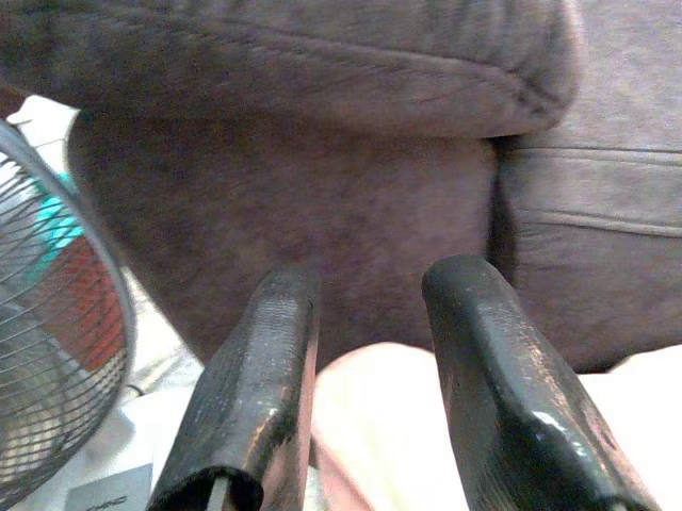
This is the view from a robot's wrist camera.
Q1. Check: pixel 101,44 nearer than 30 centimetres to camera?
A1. Yes

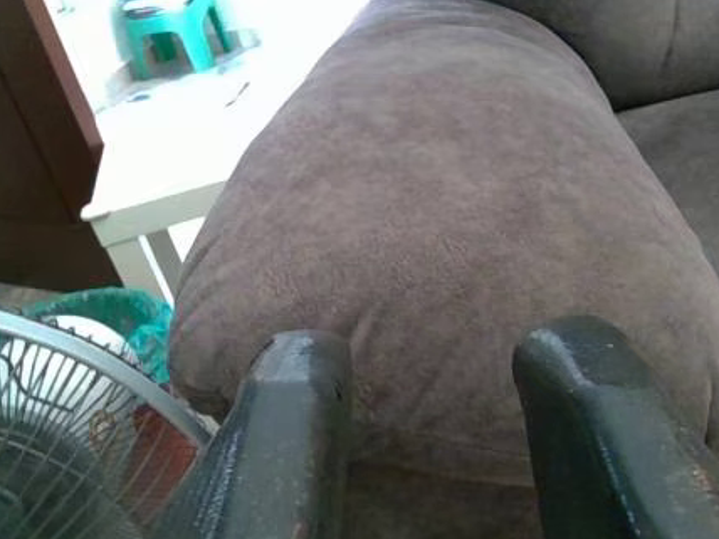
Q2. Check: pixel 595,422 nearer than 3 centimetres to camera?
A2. No

